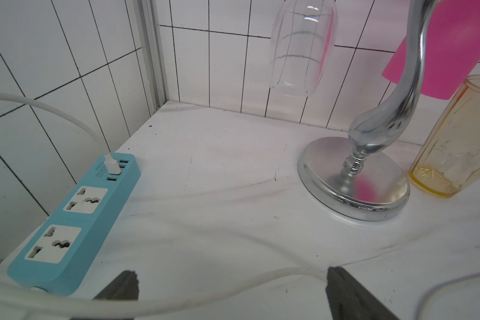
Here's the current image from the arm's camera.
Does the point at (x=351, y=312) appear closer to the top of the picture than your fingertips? no
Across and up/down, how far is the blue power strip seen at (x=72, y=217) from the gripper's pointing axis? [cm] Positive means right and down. -15, 6
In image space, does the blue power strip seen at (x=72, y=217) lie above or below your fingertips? above
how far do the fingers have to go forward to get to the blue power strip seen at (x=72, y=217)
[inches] 4
